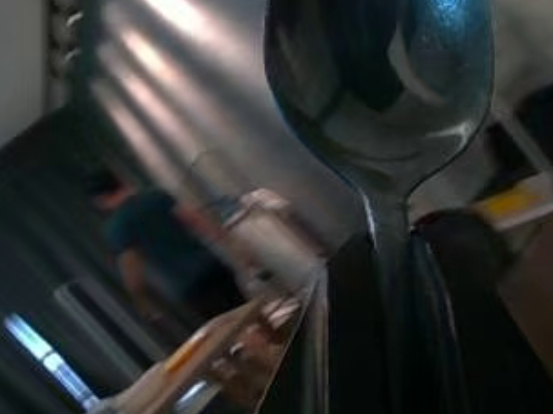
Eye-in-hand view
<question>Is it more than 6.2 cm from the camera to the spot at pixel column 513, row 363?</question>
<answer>yes</answer>
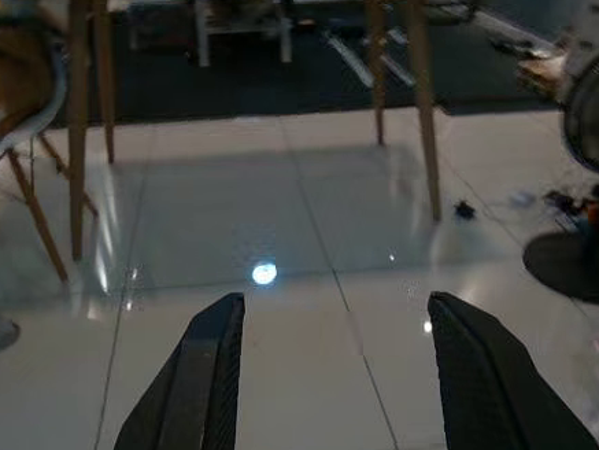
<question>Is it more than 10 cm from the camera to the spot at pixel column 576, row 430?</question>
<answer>no</answer>
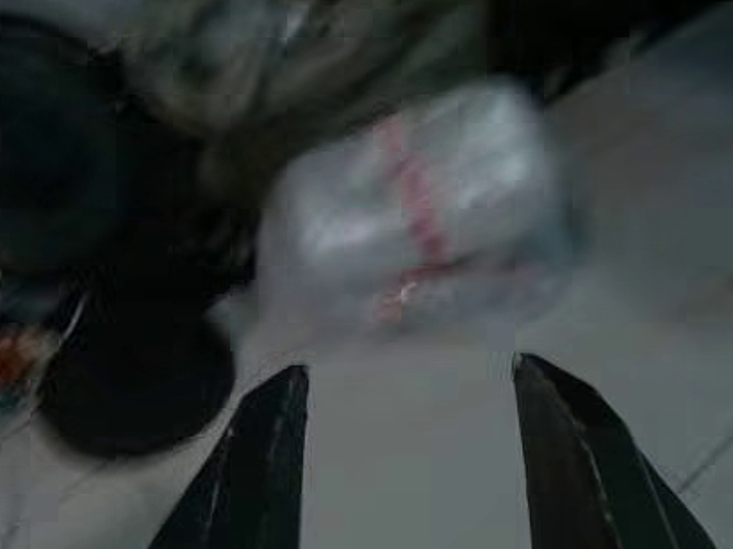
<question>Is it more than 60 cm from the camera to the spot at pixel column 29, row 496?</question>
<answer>yes</answer>
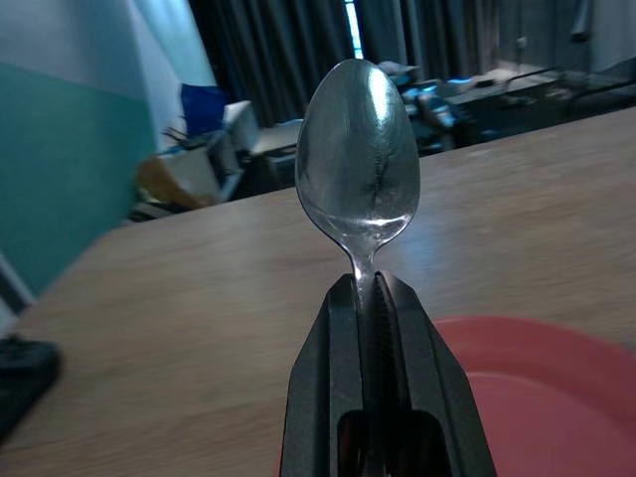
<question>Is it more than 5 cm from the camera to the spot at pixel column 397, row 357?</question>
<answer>yes</answer>
